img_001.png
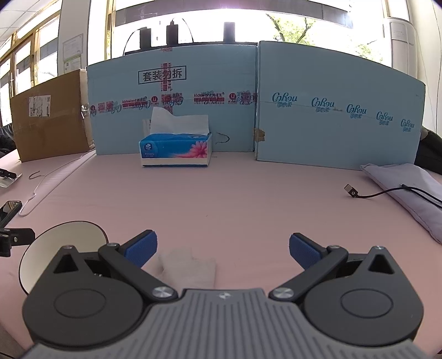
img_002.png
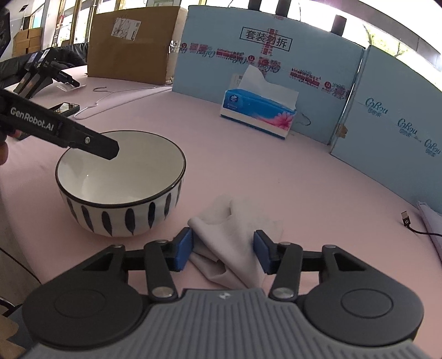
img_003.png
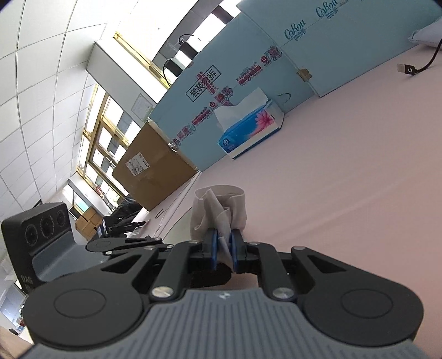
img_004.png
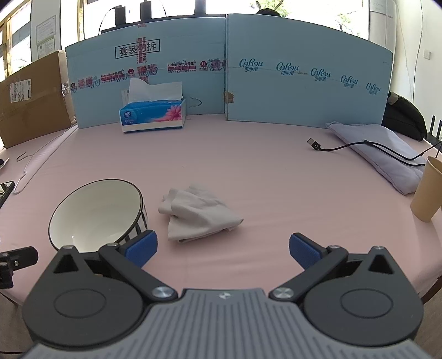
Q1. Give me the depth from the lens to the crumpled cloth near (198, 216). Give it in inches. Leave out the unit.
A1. 8.3

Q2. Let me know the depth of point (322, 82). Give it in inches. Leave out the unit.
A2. 16.9

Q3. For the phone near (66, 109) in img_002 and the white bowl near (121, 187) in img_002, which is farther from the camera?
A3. phone

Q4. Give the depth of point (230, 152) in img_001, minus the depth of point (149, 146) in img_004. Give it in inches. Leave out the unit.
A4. 5.2

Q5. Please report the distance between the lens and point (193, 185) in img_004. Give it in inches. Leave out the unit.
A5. 11.5

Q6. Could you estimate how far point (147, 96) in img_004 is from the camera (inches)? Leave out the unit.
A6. 18.5

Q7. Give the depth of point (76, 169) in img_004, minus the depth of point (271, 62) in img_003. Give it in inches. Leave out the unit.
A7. -3.7

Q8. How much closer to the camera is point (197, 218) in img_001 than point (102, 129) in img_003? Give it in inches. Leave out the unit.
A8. 125.8

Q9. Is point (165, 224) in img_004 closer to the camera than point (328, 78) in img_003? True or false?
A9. true

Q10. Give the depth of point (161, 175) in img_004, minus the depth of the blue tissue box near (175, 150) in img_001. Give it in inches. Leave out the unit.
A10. -4.4

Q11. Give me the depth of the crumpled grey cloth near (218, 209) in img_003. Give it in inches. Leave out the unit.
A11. 5.5

